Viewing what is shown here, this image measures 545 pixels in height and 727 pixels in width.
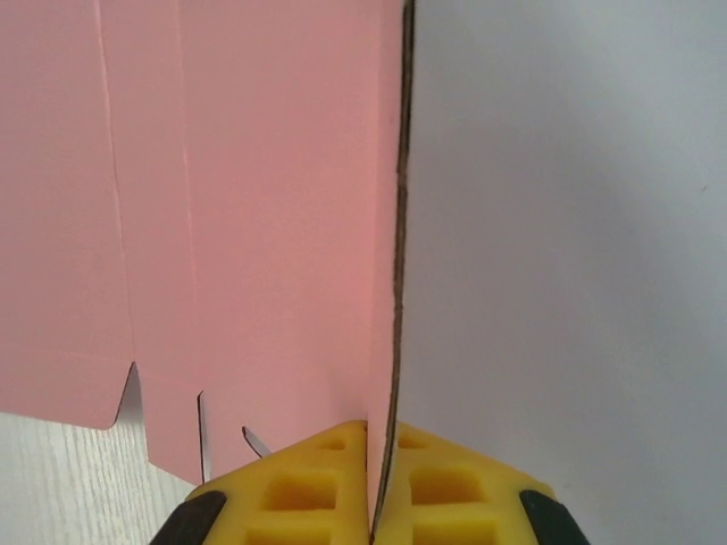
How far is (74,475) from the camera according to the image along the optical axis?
0.20 m

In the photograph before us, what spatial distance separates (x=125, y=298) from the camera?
0.548ft

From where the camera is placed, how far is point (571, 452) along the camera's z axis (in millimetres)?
224

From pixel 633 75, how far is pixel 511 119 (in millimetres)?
95

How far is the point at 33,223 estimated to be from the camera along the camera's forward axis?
0.17 metres

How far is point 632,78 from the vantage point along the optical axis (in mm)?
291

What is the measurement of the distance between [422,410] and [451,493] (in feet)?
0.52

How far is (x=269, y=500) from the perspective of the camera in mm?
67

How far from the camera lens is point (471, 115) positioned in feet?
0.91

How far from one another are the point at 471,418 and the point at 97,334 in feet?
0.57

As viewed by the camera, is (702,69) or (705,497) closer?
(705,497)

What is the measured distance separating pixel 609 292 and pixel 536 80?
5.66 inches

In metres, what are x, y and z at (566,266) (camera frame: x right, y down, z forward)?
(0.114, -0.003, 0.252)

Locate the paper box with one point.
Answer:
(250, 216)

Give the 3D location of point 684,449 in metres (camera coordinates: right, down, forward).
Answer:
(0.165, 0.092, 0.228)

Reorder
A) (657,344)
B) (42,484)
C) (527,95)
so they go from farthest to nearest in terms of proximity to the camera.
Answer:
(527,95) → (657,344) → (42,484)

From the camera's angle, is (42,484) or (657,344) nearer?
(42,484)

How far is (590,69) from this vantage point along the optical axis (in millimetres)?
291
